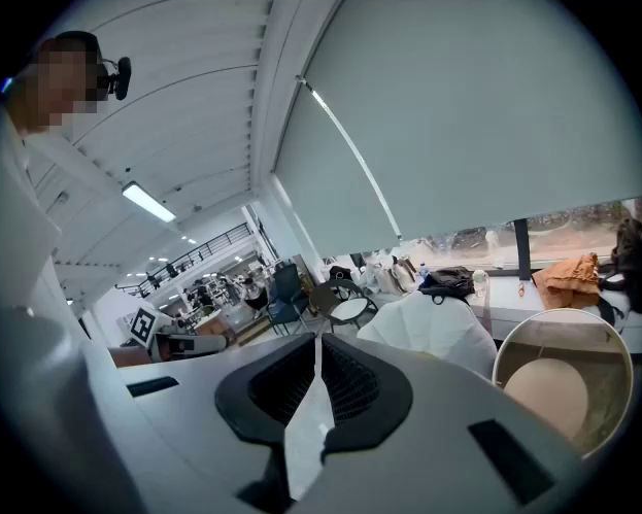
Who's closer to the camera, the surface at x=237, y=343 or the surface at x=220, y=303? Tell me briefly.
the surface at x=237, y=343
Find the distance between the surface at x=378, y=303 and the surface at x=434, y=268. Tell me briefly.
About 0.62 m.
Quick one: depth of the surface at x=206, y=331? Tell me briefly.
The surface at x=206, y=331 sits about 2.58 m away.
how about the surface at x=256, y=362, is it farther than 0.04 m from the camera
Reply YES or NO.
YES
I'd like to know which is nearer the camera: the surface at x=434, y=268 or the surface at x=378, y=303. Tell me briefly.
I'd say the surface at x=434, y=268.
